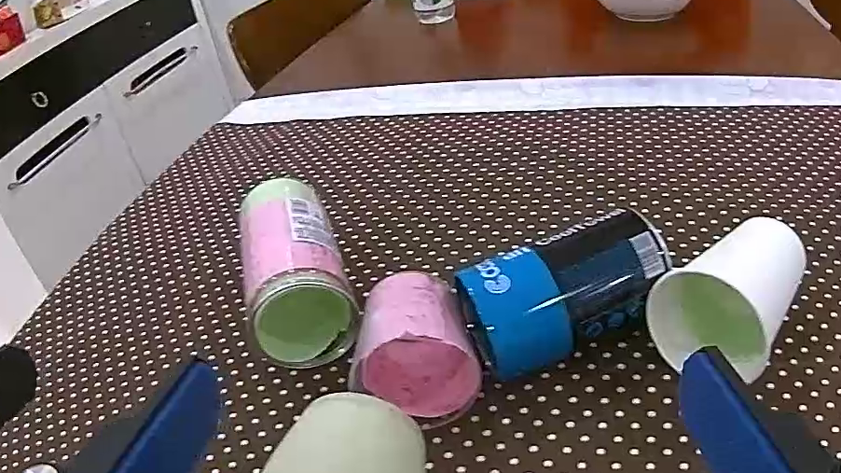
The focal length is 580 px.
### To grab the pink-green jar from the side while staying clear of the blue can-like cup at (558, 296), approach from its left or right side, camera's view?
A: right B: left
B

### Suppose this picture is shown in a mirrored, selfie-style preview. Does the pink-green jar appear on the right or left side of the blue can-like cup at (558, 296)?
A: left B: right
B

